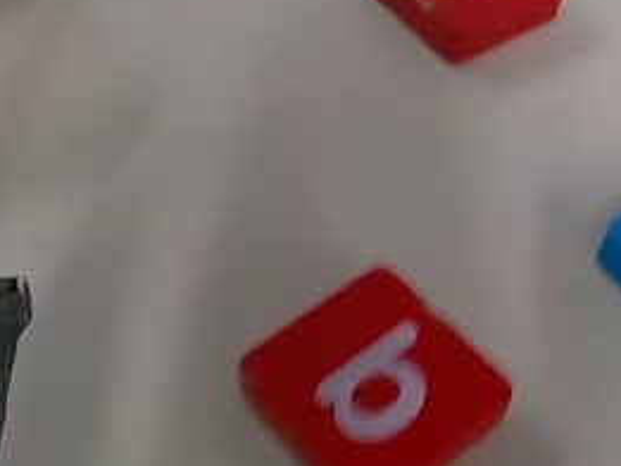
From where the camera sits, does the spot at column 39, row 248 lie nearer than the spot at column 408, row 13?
Yep.
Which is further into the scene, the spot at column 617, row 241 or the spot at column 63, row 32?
spot at column 63, row 32
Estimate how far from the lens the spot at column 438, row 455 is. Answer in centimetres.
13.5
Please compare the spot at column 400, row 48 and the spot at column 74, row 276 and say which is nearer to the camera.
spot at column 74, row 276
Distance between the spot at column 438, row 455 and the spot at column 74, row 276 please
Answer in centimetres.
7.1
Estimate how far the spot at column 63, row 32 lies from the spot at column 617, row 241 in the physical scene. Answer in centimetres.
12.2
